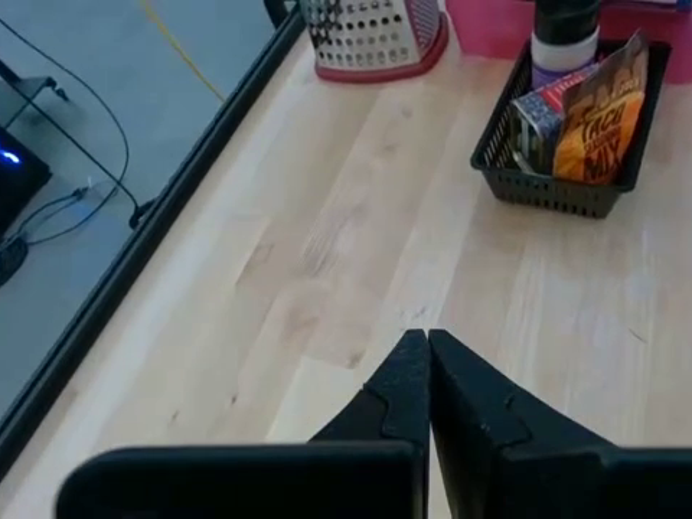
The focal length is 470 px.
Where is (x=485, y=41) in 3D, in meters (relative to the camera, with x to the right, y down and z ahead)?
(0.143, -0.223, 0.468)

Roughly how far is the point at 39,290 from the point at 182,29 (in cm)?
167.1

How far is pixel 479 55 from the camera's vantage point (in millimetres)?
486

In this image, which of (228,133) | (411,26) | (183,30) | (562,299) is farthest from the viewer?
(183,30)

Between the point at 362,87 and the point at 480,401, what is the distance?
0.498 m

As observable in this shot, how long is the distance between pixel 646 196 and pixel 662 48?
0.374 feet

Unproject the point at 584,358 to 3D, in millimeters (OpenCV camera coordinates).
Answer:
(155, 64, 290)

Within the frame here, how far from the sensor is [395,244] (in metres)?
0.389

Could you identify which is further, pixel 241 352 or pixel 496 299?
pixel 241 352

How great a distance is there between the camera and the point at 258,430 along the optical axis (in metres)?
0.339

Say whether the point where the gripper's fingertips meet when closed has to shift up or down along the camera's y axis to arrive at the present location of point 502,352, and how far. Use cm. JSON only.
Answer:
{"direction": "down", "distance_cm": 4.3}

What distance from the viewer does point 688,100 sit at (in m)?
0.371

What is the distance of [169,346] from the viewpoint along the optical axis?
408 mm

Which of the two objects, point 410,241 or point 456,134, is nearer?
point 410,241

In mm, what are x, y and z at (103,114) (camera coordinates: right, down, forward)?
(-1212, -726, 2425)

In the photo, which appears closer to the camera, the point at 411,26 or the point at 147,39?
the point at 411,26

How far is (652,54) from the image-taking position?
342 millimetres

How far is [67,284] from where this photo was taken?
180.6 centimetres

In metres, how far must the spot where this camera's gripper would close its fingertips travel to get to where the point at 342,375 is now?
0.242

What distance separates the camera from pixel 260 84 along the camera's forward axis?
1.891 ft

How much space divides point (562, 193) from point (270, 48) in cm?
43.3

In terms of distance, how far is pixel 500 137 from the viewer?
36.9 cm

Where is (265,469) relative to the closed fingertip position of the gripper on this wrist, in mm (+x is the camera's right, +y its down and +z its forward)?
(-24, -4, -72)

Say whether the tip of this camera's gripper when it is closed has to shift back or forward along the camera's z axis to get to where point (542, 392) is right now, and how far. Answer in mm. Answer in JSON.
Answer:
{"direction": "forward", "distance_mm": 179}

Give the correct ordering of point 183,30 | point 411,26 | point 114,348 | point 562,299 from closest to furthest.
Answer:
point 562,299 < point 114,348 < point 411,26 < point 183,30

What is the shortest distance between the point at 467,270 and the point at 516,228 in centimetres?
5.3

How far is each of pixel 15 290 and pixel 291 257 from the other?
192.1 centimetres
